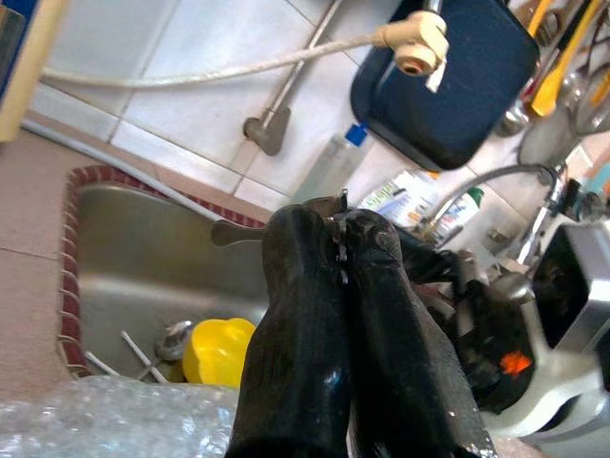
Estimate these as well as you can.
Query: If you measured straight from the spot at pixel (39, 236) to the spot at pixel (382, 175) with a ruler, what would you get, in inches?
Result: ~20.9in
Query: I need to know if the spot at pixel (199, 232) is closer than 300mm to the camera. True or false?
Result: false
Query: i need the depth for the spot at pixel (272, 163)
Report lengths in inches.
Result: ~24.1in
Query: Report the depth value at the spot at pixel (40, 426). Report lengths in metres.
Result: ~0.142m
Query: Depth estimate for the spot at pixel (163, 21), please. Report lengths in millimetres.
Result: ~441mm
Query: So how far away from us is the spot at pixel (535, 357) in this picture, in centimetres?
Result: ~15.8cm
